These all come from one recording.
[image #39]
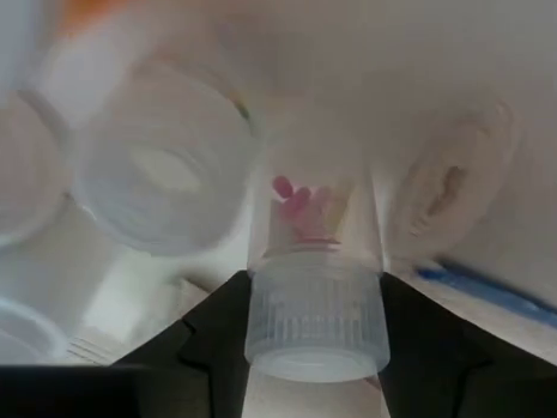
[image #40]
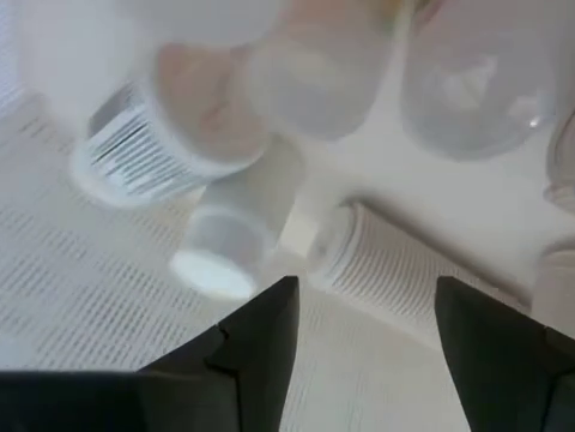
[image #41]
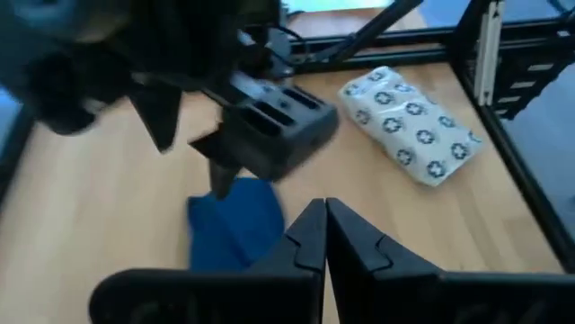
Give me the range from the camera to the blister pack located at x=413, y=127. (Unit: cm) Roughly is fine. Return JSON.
{"value_cm": 40}

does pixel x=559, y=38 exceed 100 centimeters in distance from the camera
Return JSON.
{"value": false}

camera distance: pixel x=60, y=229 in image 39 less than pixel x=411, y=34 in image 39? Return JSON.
{"value": false}

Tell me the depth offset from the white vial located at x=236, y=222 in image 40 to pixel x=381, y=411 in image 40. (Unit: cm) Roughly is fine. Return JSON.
{"value_cm": 10}

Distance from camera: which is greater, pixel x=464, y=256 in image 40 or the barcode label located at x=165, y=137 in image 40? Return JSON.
{"value": "pixel x=464, y=256 in image 40"}

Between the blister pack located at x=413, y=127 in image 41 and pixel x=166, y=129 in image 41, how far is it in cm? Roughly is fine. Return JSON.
{"value_cm": 32}

